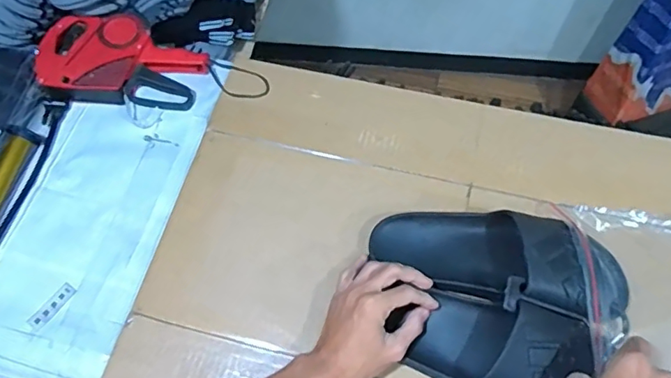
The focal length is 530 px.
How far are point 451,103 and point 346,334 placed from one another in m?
0.34

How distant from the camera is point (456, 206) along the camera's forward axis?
25.96 inches

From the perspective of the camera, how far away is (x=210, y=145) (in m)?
0.70

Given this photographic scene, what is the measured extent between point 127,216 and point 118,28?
271 mm

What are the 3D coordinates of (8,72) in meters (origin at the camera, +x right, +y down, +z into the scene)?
(-0.450, -0.160, 0.726)

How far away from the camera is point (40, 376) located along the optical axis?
1.960ft

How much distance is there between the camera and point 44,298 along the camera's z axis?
24.73 inches

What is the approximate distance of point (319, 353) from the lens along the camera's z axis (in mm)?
544

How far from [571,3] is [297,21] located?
0.90m

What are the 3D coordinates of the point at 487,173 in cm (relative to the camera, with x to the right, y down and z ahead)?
(19.4, -2.0, 67.3)

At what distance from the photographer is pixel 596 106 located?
5.412 feet

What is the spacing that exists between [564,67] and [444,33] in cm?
44.0

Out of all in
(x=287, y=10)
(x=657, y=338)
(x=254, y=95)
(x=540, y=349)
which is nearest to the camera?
(x=540, y=349)

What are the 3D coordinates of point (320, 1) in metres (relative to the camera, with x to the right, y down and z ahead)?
(-0.051, -0.642, 1.810)

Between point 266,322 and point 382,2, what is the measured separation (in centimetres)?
147.4

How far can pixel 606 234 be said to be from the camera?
2.066ft

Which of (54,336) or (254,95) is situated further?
(254,95)

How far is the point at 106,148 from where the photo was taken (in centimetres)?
72.4

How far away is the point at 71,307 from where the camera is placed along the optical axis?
62.7cm

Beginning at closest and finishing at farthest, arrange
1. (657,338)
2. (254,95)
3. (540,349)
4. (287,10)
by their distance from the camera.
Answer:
(540,349)
(657,338)
(254,95)
(287,10)

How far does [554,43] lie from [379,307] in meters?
1.55

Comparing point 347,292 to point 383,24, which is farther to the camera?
point 383,24
